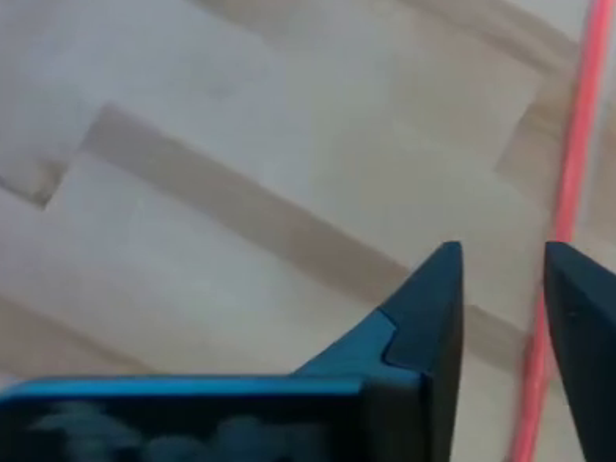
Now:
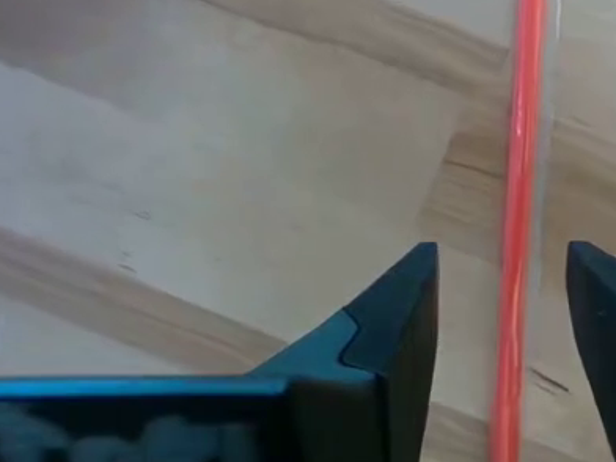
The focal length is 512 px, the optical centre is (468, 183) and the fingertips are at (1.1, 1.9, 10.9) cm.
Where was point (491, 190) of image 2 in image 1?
[554, 150]
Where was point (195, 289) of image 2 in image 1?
[309, 200]
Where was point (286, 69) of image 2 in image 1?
[409, 36]
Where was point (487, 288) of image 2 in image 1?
[540, 235]
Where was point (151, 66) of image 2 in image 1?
[304, 18]
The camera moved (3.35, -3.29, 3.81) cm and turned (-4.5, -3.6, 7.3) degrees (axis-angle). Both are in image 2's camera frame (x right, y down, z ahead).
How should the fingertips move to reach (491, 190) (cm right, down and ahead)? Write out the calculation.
Match in image 1: (554, 150)
Lens distortion: small
Corrected for the turn = (554, 150) rotated by (4.5, 3.6, -7.3) degrees = (581, 96)
Parallax in y = 96 - 190 = -94 px
Pixels from centre = 96 - 183 = -87 px
Depth = (focal length * move down - pixels from centre * move ahead) / parallax = (512 * (-3.29) - (-87) * 3.81) / (-94) = (-1684.48 - (-331.47)) / (-94) = -1353.01 / (-94) = 14.4 cm
Right of the camera = (x - centre x) * depth / focal length = (491 - 468) * 14.4 / 512 = 0.6 cm
Down from the camera = (y - centre y) * depth / focal length = (190 - 183) * 14.4 / 512 = 0.2 cm
From the fingertips = (right, down, depth) - fingertips = (0.6, 0.2, 14.4) - (1.1, 1.9, 10.9) = (-0.5, -1.7, 3.5) cm
Would the fingertips close on that exact spot? no
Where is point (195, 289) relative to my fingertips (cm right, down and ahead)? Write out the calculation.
Match in image 1: (309, 200)
Lens distortion: small
Corrected for the turn = (309, 200) rotated by (4.5, 3.6, -7.3) degrees = (345, 178)
Parallax in x = 345 - 195 = 150 px
Pixels from centre = 345 - 468 = -123 px
Depth = (focal length * move right - pixels from centre * move ahead) / parallax = (512 * 3.35 - (-123) * 3.81) / 150 = (1715.2 - (-468.63)) / 150 = 2183.83 / 150 = 14.6 cm
Right of the camera = (x - centre x) * depth / focal length = (195 - 468) * 14.6 / 512 = -7.8 cm
Down from the camera = (y - centre y) * depth / focal length = (289 - 183) * 14.6 / 512 = 3.0 cm
From the fingertips = (right, down, depth) - fingertips = (-7.8, 3.0, 14.6) - (1.1, 1.9, 10.9) = (-8.9, 1.1, 3.7) cm
Would the fingertips close on that exact spot? no
